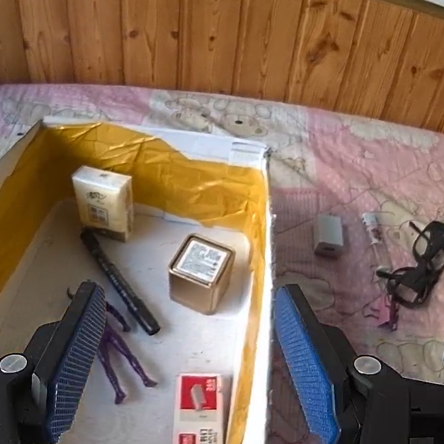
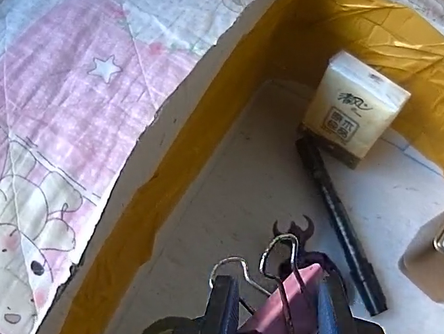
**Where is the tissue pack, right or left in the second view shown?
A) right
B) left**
A)

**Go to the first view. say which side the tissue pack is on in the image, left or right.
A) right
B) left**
B)

